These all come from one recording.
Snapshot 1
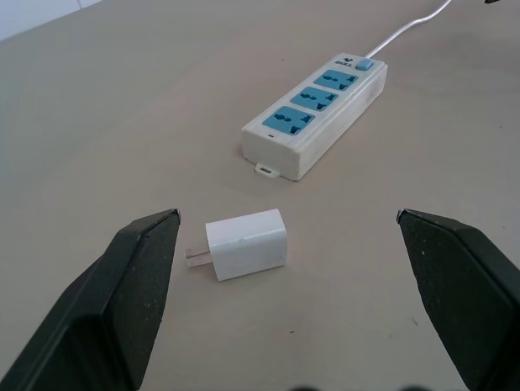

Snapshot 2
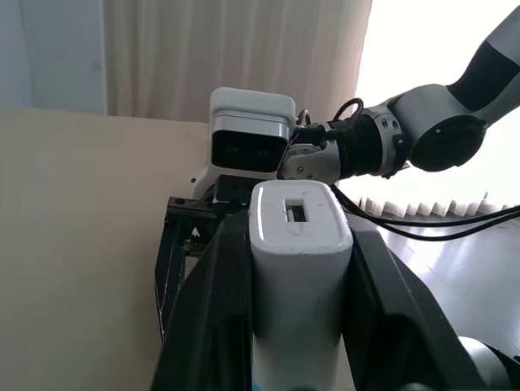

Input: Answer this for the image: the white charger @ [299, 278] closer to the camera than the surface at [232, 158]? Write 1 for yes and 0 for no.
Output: 1
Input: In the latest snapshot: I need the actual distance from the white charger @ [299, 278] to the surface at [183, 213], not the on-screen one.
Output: about 132 mm
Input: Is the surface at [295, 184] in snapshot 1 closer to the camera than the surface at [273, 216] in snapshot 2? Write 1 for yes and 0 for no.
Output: 0
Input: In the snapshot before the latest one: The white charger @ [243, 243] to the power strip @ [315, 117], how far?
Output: about 138 mm
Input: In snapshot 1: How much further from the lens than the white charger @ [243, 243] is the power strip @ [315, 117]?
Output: about 87 mm
